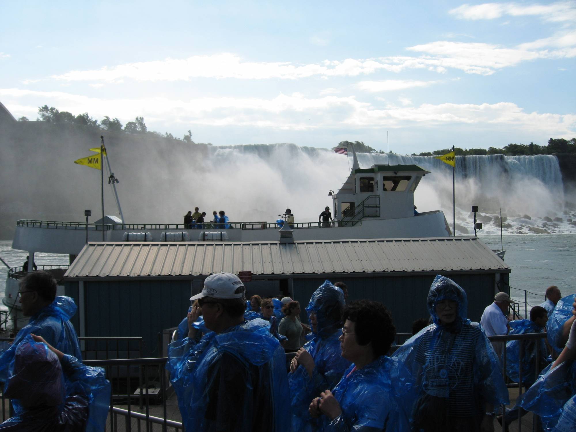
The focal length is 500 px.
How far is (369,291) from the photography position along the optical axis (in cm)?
1216

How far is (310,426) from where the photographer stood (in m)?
3.45

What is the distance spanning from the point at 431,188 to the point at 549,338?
6527 centimetres

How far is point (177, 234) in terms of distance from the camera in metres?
21.3

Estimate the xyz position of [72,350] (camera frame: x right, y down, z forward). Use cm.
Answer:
(-164, 102, 383)

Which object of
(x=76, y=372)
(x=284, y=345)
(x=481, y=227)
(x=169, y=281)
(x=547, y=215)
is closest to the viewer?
(x=76, y=372)

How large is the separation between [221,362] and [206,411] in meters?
0.30

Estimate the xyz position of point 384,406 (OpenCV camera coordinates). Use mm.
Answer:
(500, 989, 2615)

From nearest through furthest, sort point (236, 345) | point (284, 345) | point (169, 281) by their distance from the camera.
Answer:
1. point (236, 345)
2. point (284, 345)
3. point (169, 281)

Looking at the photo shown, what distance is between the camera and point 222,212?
2436cm

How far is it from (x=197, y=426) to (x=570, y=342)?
94.7 inches

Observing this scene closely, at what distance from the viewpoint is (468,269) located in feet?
39.4

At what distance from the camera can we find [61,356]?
3322 millimetres

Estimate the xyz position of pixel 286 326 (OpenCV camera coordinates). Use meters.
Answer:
(-0.02, 1.40, 6.38)

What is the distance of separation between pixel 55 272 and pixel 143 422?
2206 cm

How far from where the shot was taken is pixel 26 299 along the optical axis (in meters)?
3.68

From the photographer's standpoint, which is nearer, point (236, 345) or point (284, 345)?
point (236, 345)

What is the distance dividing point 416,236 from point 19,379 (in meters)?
23.2

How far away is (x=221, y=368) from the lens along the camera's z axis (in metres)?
2.80

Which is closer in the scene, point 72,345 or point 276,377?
point 276,377

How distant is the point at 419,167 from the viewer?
25.6 m

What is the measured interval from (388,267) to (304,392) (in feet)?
29.6

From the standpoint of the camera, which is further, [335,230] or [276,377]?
[335,230]
